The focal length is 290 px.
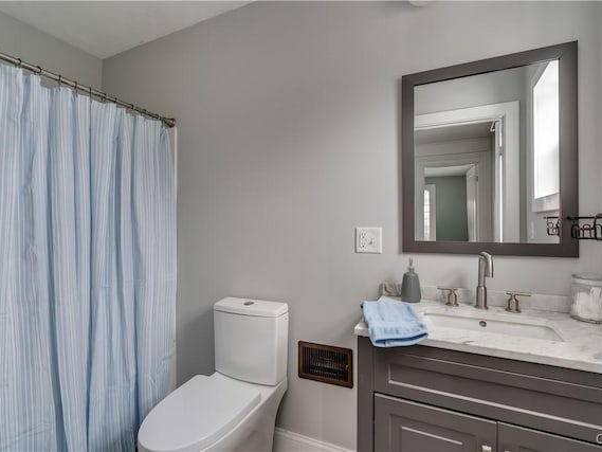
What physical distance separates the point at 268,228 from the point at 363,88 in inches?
34.8

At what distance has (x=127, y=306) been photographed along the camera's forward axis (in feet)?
5.11

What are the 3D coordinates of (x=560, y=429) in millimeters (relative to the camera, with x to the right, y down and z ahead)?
(691, 542, 779)

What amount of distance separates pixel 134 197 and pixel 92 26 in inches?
50.4

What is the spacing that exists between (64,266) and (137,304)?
46 cm

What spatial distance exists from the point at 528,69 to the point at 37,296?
2.25 meters

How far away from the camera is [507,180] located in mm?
1258

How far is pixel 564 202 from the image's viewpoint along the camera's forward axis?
1.14 m

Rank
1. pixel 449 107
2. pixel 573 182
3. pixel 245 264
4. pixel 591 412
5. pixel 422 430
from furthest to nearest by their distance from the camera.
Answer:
pixel 245 264, pixel 449 107, pixel 573 182, pixel 422 430, pixel 591 412

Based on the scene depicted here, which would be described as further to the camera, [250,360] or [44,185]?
[250,360]

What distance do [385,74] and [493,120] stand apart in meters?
0.53

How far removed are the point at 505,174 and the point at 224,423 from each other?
156 cm

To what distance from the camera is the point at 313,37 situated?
5.14ft

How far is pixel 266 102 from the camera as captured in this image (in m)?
1.69

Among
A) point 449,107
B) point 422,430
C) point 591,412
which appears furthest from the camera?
point 449,107

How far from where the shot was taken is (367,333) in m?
0.97

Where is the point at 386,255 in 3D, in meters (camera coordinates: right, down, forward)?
(0.41, 0.14, 1.41)

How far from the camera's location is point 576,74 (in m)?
1.12

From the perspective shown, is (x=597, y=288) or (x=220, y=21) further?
(x=220, y=21)

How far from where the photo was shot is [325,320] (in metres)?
1.53

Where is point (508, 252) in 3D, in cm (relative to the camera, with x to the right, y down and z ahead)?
(87, 11, 122)

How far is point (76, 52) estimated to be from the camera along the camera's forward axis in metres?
2.15

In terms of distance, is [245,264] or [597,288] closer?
[597,288]
